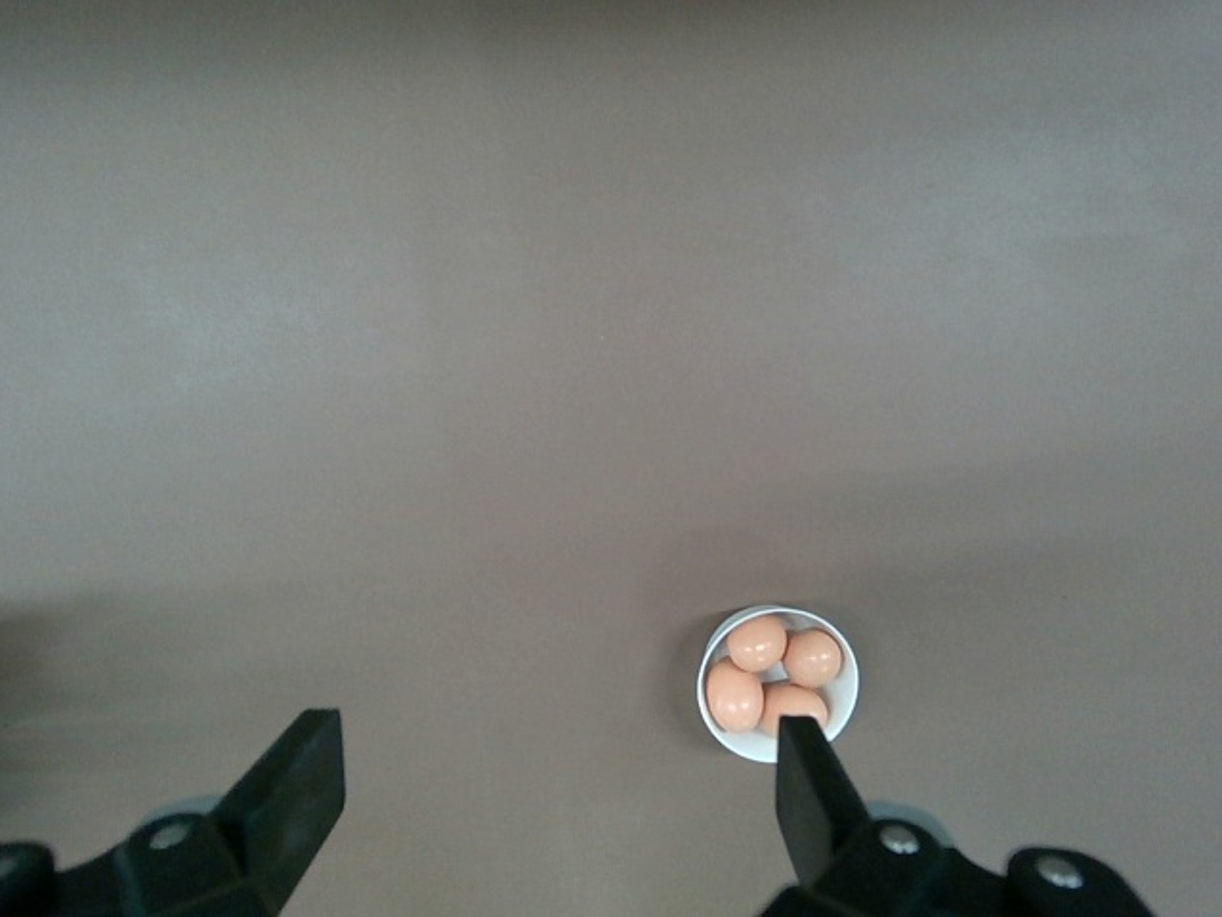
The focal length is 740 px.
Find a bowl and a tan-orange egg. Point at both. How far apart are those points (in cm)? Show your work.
Bowl: pixel (757, 746), depth ~ 54.5 cm
Tan-orange egg: pixel (812, 658), depth ~ 53.7 cm
Gap in the image plane ~ 7.8 cm
Depth gap = 54.5 - 53.7 = 0.8 cm
Total distance = sqrt(gap in the image plane**2 + depth gap**2) = sqrt(7.8**2 + 0.8**2) = 7.8 cm
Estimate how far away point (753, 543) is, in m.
0.570
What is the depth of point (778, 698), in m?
0.538
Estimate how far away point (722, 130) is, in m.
0.534
